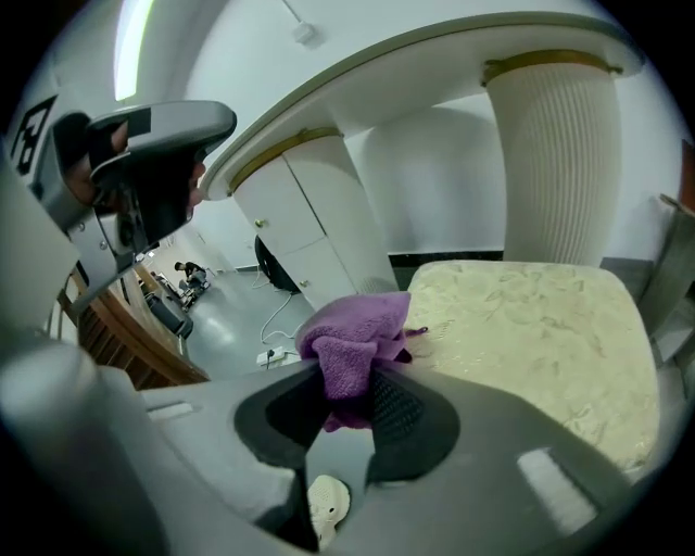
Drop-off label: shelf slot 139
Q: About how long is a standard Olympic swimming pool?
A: 50 metres
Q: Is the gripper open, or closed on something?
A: Closed on something
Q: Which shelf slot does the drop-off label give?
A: The label gives shelf slot 139.
Q: From the camera, how far is the purple cloth near (355,346)? Tell me briefly.
A: Maybe 9.4cm.
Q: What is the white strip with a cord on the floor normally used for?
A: It is normally used to plug in and power electrical devices.
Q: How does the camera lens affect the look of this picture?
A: The wide fisheye lens bends straight lines and leaves the corners dark.
